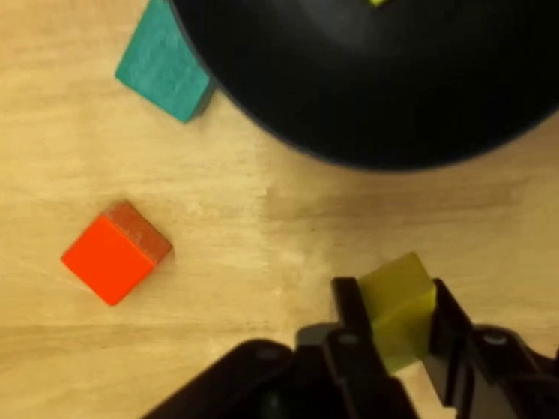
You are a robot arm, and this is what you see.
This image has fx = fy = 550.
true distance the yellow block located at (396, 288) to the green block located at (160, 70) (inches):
6
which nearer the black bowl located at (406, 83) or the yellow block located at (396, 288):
yellow block
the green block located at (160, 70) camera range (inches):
9
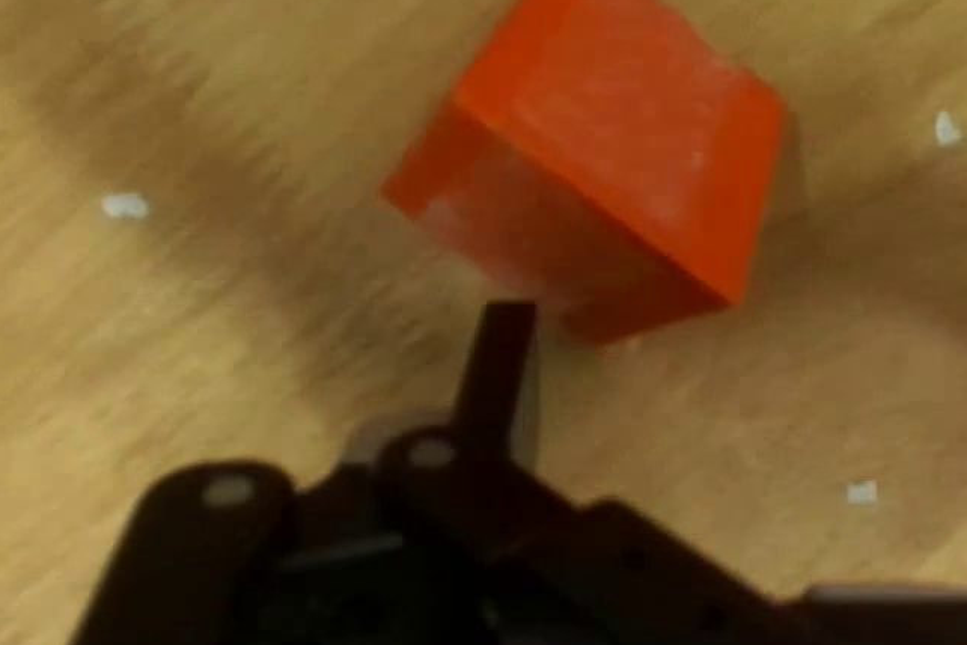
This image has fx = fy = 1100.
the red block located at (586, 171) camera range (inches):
5
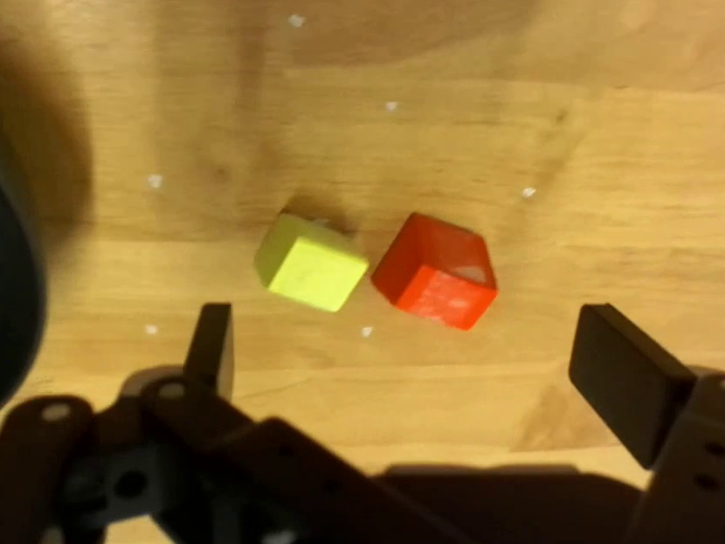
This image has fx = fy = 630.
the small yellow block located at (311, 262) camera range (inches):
10
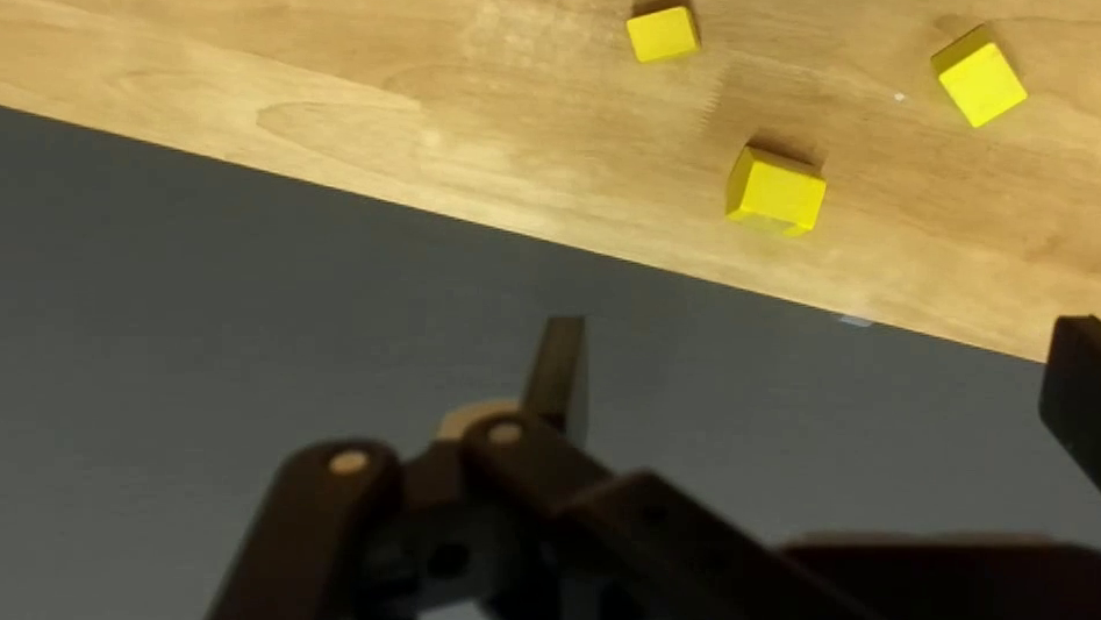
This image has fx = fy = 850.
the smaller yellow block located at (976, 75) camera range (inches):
16
